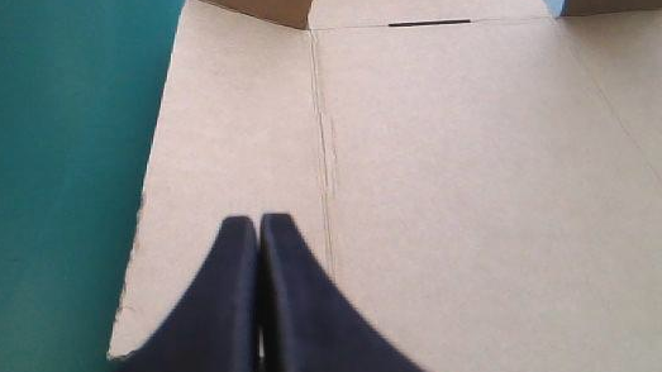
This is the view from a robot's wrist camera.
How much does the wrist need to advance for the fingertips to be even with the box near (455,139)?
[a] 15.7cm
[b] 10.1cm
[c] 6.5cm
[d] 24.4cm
d
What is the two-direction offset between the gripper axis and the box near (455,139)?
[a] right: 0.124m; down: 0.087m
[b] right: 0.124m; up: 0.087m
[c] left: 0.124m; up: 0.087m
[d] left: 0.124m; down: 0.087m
a
